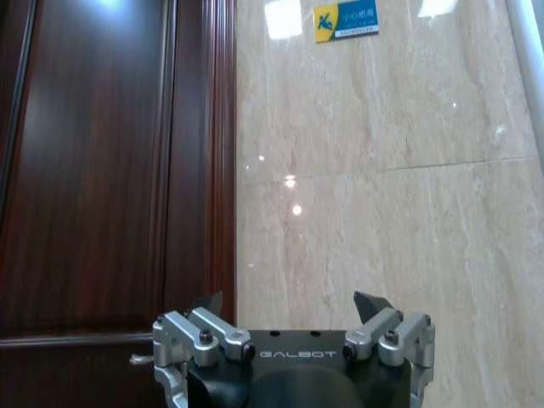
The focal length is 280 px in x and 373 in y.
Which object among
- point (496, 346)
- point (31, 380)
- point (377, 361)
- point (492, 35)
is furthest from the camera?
point (31, 380)

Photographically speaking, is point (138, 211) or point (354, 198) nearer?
point (354, 198)

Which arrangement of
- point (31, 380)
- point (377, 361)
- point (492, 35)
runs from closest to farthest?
point (377, 361) → point (492, 35) → point (31, 380)

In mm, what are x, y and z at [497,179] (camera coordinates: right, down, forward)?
(364, -34, 445)

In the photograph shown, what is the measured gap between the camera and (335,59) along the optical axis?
536mm

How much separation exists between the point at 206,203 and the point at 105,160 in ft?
1.128

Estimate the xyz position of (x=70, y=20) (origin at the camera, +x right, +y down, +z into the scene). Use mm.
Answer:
(-576, -395, 774)

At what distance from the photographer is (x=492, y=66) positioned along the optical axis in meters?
0.487

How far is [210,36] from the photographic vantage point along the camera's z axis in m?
0.559

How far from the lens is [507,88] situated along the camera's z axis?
0.475 m

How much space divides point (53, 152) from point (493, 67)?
97.5cm

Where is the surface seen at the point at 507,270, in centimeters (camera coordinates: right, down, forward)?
(35.4, 7.2, 41.5)

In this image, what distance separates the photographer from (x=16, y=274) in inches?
25.27

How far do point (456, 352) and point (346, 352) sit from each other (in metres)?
0.382

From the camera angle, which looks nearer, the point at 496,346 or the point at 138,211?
the point at 496,346

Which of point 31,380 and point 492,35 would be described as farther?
point 31,380

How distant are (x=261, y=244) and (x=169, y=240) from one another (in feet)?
0.799

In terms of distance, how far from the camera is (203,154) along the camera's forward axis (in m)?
0.534

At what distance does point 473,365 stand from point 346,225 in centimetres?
23.4

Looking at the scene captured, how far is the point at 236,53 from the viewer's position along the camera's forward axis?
0.554 meters

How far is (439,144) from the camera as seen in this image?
0.471 meters

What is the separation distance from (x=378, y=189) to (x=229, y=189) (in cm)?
25.7

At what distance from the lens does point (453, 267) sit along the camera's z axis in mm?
426
